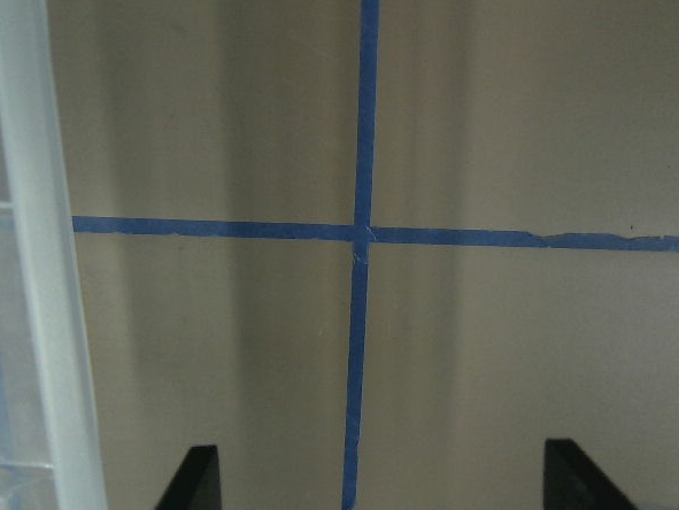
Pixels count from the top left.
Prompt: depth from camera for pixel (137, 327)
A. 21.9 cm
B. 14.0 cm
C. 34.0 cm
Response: C

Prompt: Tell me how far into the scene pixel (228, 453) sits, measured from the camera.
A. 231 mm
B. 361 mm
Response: B

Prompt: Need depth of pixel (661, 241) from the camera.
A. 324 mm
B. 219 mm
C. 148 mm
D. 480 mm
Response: A

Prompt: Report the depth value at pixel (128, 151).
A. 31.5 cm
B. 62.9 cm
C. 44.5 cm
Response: A

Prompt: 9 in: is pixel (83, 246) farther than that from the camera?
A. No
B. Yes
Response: B

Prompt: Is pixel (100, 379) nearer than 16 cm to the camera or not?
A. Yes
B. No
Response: B

